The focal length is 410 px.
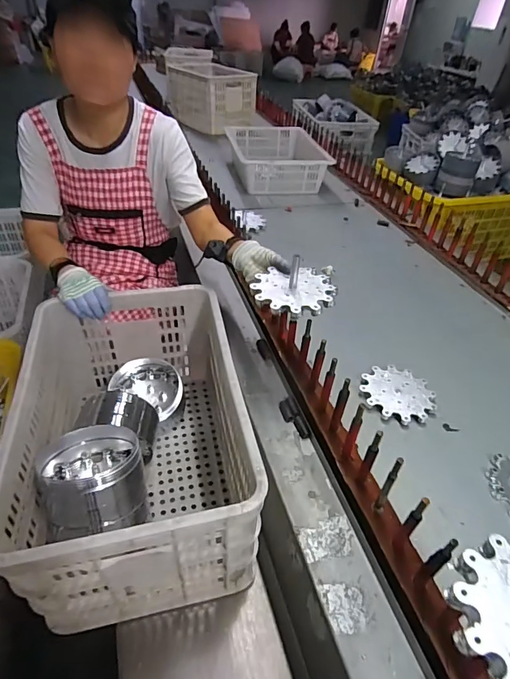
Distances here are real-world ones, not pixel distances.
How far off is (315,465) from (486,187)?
6.022 ft

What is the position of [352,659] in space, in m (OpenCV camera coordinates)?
(0.119, 0.390, 0.505)

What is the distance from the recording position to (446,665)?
488mm

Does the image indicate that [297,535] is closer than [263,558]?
Yes

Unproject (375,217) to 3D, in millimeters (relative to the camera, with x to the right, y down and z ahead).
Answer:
(431, -435, 1484)

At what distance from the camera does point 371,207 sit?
60.52 inches

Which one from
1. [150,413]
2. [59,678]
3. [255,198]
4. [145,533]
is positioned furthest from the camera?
[255,198]

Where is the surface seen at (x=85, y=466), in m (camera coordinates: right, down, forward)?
(-0.303, 0.228, 0.743)

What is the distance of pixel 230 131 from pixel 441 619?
1867mm

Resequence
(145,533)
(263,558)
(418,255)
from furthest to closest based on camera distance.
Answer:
(418,255)
(263,558)
(145,533)

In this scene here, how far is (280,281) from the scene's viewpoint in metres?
0.76

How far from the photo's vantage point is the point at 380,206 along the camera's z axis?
4.998 feet

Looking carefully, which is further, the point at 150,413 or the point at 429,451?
the point at 150,413

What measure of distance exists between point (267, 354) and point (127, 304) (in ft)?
1.04

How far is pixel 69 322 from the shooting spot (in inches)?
34.33

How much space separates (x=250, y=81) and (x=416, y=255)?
4.813ft

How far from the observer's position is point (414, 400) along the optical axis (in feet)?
2.64

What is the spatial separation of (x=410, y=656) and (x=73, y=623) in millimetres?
494

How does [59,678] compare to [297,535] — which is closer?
[297,535]

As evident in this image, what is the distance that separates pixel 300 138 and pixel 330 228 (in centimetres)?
73.6

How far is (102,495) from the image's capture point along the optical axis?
0.64 m

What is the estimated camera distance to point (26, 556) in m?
0.47

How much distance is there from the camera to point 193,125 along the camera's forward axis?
89.14 inches
